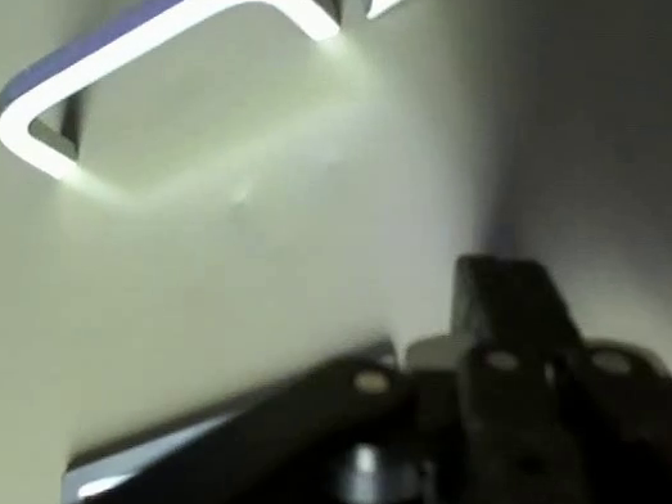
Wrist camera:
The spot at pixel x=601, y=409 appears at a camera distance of 117 millimetres.
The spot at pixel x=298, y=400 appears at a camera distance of 118 millimetres.
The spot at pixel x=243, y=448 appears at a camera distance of 107 millimetres.
